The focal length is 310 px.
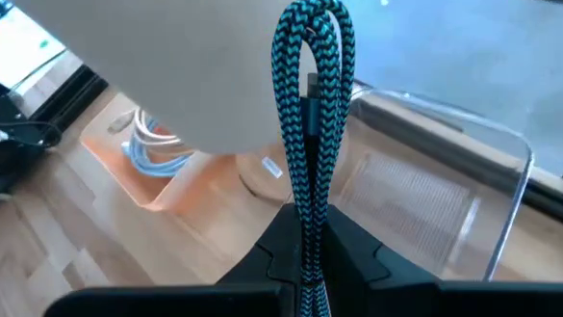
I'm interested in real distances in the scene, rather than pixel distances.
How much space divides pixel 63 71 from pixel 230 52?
64.0 cm

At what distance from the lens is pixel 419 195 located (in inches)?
13.48

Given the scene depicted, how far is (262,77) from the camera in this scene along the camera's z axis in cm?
17.3

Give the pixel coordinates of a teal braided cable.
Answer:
[312, 104]

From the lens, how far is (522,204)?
31.1cm

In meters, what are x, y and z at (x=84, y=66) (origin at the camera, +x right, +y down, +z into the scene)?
(-0.382, -0.179, 0.601)

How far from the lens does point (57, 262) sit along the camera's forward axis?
0.44m

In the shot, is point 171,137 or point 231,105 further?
point 171,137

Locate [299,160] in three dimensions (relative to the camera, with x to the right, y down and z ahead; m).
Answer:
(0.005, 0.001, 0.087)

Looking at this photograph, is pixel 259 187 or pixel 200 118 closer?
pixel 200 118

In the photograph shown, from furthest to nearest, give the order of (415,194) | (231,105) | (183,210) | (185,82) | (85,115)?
(85,115) → (183,210) → (415,194) → (231,105) → (185,82)

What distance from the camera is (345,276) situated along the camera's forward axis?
2.70 inches

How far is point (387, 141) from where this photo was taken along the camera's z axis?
378mm

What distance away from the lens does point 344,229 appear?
82mm

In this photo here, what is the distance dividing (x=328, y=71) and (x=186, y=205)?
1.203 feet

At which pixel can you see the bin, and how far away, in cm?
[431, 191], 34.0 cm

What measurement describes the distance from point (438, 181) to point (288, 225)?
310 mm

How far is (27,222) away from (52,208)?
4.8cm

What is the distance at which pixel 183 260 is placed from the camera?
1.273ft
